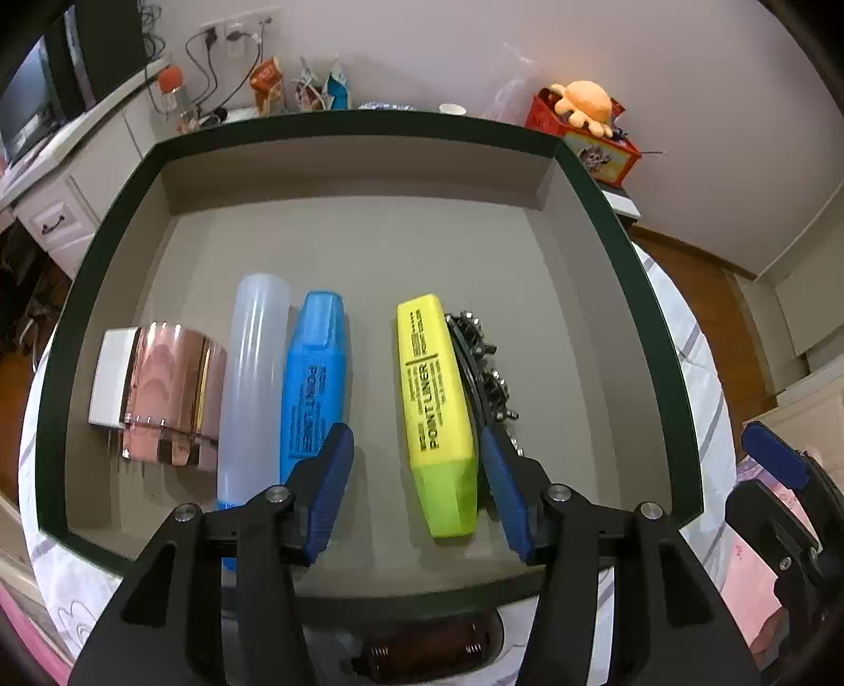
* **width of the yellow highlighter in scene:** 2.6 centimetres.
* **the shallow box range from camera:** 18.9 centimetres.
